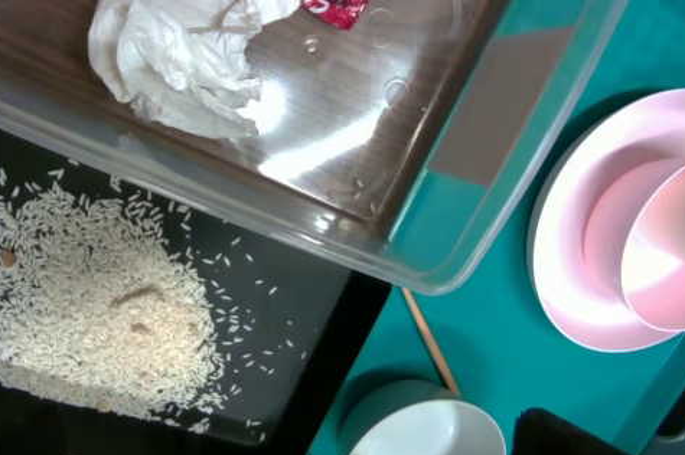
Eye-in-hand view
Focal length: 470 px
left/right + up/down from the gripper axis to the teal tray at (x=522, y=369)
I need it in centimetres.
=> 18.0 cm to the right / 16.4 cm down
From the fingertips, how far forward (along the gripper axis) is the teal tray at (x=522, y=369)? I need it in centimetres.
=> 21.9 cm
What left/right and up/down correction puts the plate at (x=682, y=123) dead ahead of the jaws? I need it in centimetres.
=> 26.0 cm to the right / 1.9 cm up
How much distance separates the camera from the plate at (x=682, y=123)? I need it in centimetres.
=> 30.7 cm
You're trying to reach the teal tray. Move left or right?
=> right
